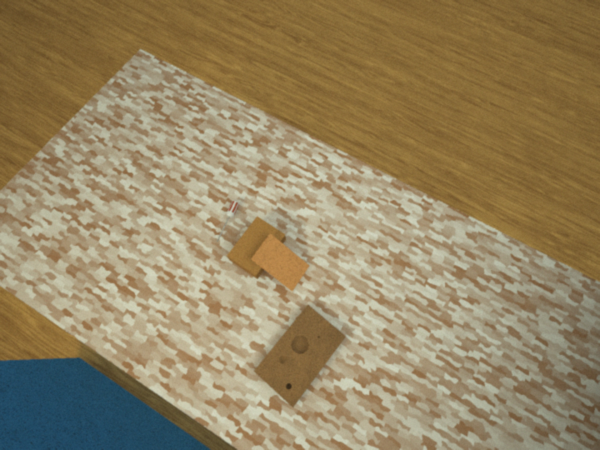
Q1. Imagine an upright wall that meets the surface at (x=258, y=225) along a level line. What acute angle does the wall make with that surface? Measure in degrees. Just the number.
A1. 90

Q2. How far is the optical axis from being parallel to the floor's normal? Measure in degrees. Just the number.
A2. 20

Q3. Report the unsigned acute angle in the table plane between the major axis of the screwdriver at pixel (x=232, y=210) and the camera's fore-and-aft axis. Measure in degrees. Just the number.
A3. 16

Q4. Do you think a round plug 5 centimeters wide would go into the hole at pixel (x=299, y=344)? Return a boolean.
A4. false

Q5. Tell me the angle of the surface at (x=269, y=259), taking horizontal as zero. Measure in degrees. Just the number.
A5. 28

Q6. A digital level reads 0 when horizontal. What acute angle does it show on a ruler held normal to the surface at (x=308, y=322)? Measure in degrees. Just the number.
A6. 90

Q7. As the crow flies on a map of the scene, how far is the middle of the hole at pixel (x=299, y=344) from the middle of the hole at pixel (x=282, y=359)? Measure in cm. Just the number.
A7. 5

